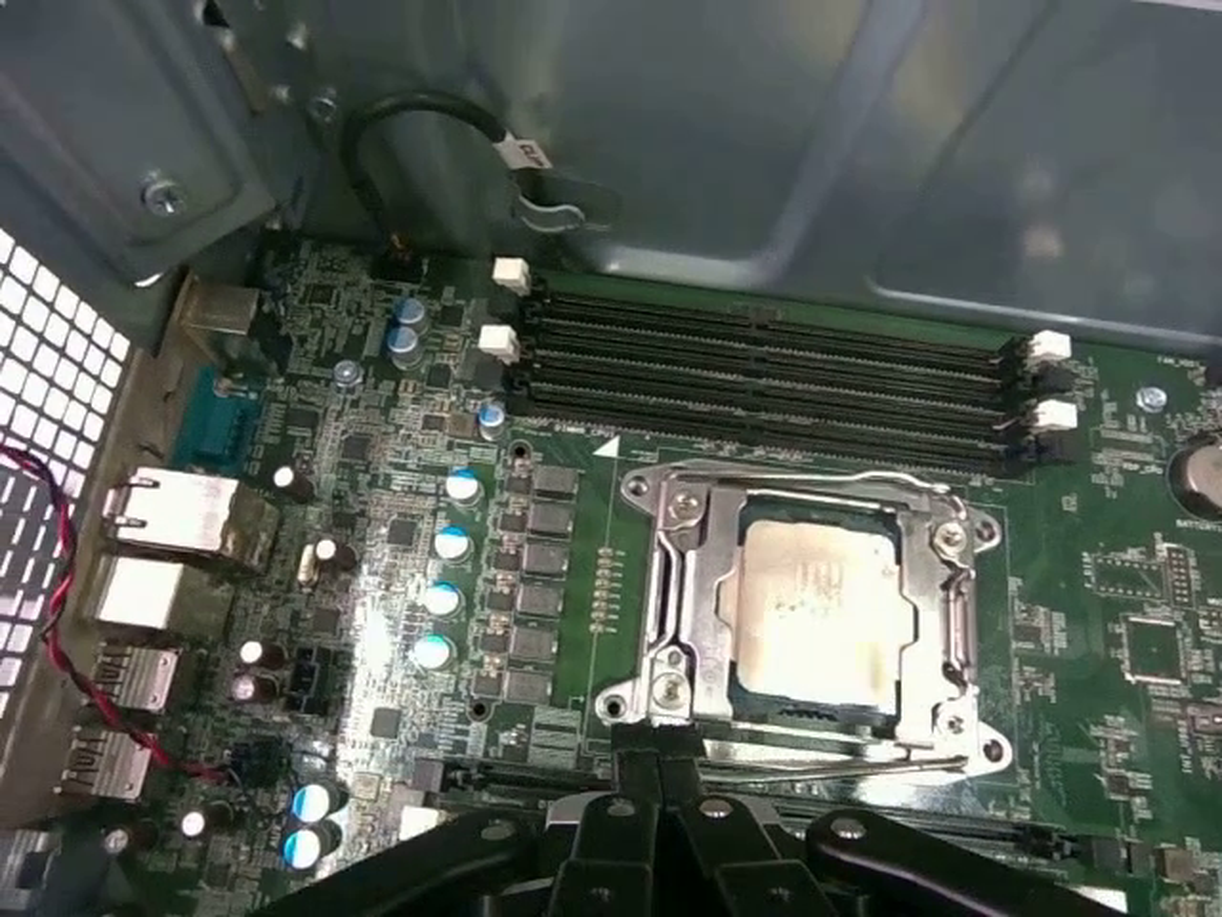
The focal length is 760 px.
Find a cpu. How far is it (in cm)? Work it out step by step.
Position in the image: (825, 608)
Edge pixels: (721, 598), (913, 627)
Span in pixels = sqrt((913 - 721)^2 + (627 - 598)^2) = 194 px
Actual span: about 4.9 cm
Distance from the camera = focal length * actual span / span in pixels = 760 * 4.9 / 194 = 19.2 cm
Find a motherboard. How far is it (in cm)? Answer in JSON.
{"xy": [384, 480], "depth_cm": 20.0}
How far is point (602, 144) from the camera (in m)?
0.18
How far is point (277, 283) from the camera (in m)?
0.21
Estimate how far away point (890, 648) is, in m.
0.19
